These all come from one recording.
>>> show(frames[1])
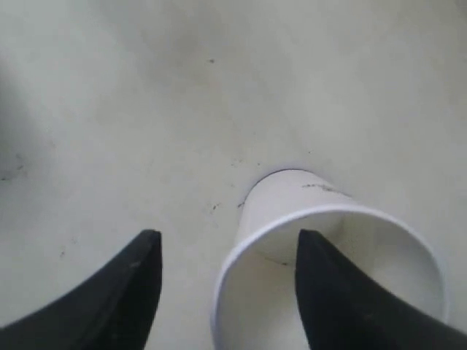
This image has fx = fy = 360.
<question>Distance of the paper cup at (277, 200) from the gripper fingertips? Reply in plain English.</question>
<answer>The paper cup at (277, 200) is located 2.6 cm from the end effector's fingertips.</answer>
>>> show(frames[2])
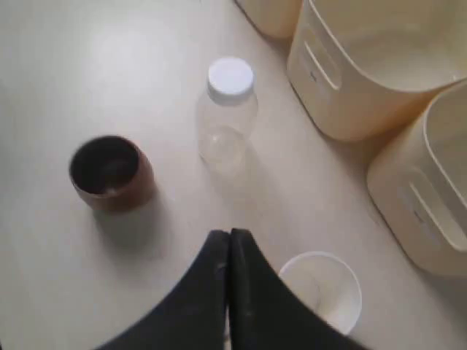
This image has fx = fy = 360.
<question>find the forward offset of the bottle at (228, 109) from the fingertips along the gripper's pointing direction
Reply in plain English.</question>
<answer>Counting only the direction the gripper points, the bottle at (228, 109) is ahead of the jaw tips by 20.3 cm.</answer>
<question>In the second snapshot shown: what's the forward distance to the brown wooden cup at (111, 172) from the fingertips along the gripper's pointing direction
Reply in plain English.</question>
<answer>For the fingertips to be even with the brown wooden cup at (111, 172), the arm must advance 25.4 cm.</answer>
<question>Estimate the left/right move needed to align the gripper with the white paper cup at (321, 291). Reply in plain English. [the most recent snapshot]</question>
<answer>Taken left-right from the claw, the white paper cup at (321, 291) is located 9.6 cm right.</answer>
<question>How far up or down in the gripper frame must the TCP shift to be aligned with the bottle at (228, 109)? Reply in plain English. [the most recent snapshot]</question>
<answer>In the wrist camera image, the vertical offset of the bottle at (228, 109) from the gripper's pointing line is 0.4 cm up.</answer>
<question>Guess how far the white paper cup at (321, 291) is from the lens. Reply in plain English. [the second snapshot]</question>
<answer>The distance between the camera and the white paper cup at (321, 291) comes out to 37.8 cm.</answer>
